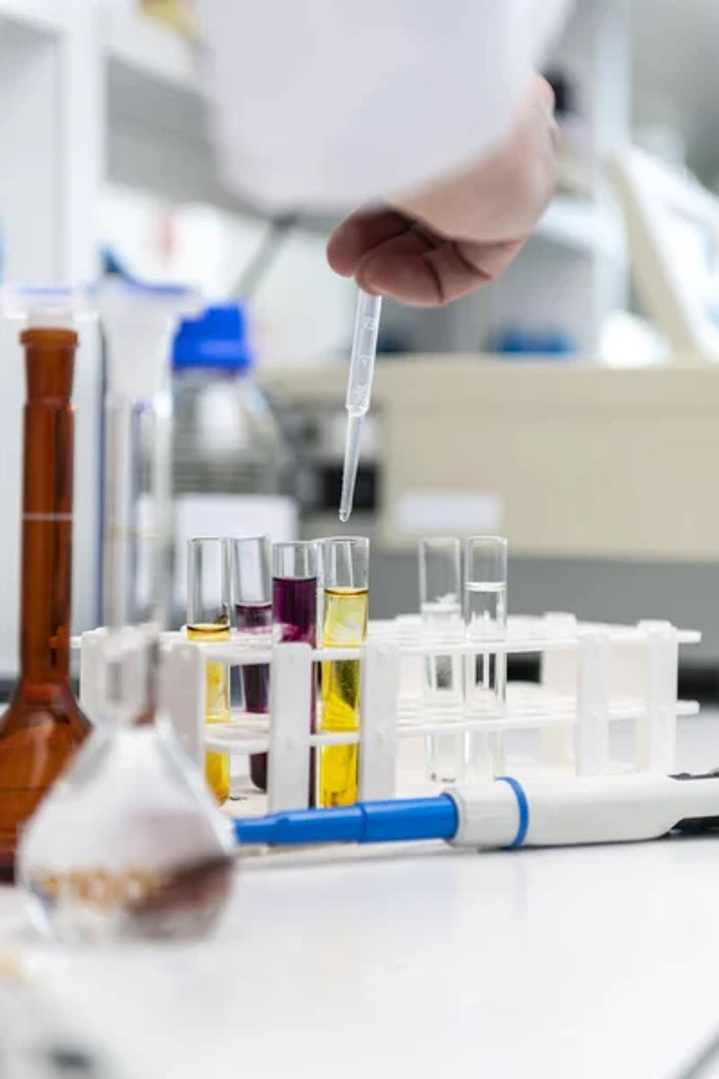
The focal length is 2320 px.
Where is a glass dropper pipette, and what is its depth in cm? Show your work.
Pixel: (358, 391)
Endpoints: (344, 520), (369, 295)
Apparent size = √((369 − 344)² + (520 − 295)²) = 226 px
Actual size ≈ 8.4 cm
Distance from the camera = focal length × actual size / apparent size = 2320 × 8.4 / 226 = 86.2 cm
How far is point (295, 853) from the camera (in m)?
0.830
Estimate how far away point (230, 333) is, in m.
1.460
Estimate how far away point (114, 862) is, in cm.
67.3
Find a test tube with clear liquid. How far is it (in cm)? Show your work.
Pixel: (437, 662)
Endpoints: (439, 538), (444, 781)
Apparent size = √((444 − 439)² + (781 − 538)²) = 243 px
Actual size ≈ 10.0 cm
Distance from the camera = focal length × actual size / apparent size = 2320 × 10.0 / 243 = 95.5 cm
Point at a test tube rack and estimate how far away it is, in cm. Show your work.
Pixel: (405, 705)
Endpoints: (87, 711), (696, 705)
Apparent size = √((696 − 87)² + (711 − 705)²) = 609 px
Actual size ≈ 24.0 cm
Distance from the camera = focal length × actual size / apparent size = 2320 × 24.0 / 609 = 91.4 cm
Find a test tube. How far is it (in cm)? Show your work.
Pixel: (344, 673)
Endpoints: (337, 802), (347, 536)
Apparent size = √((347 − 337)² + (802 − 536)²) = 266 px
Actual size ≈ 10.0 cm
Distance from the camera = focal length × actual size / apparent size = 2320 × 10.0 / 266 = 87.2 cm
